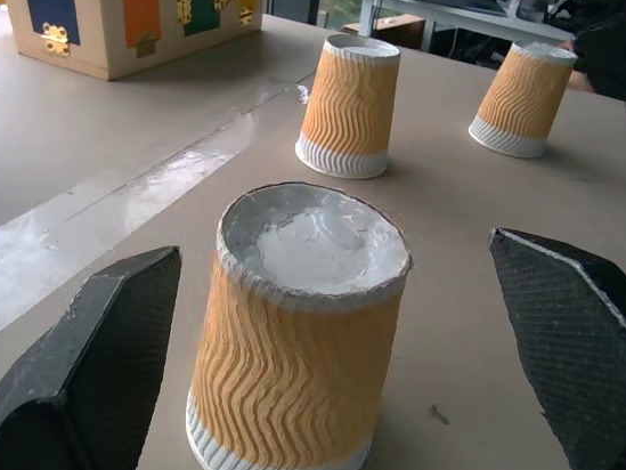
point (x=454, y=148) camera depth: 0.40 meters
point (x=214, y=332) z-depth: 0.13 meters
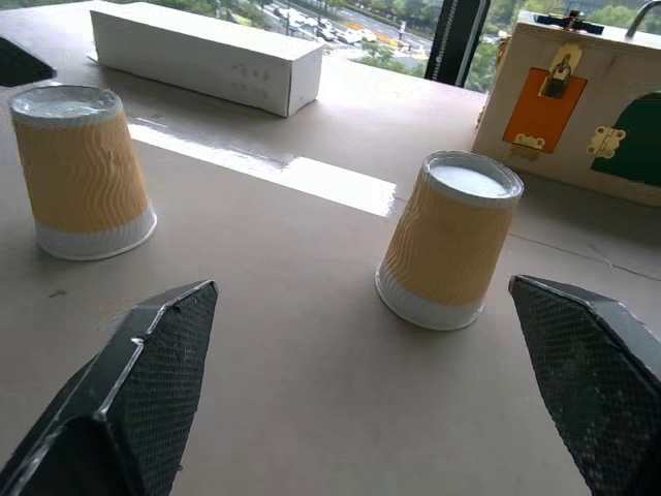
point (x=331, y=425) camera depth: 0.18 meters
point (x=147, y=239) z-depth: 0.27 meters
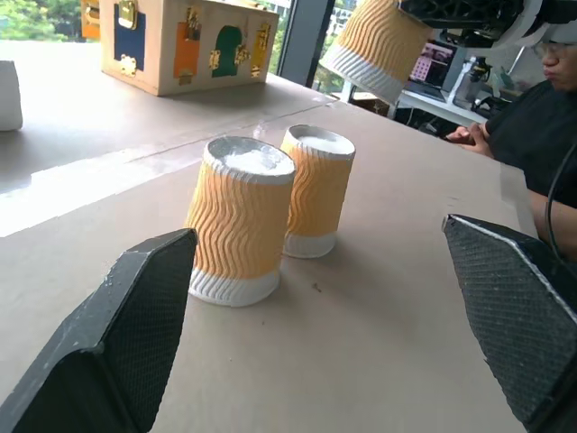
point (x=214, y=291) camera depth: 0.21 meters
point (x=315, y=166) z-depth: 0.25 meters
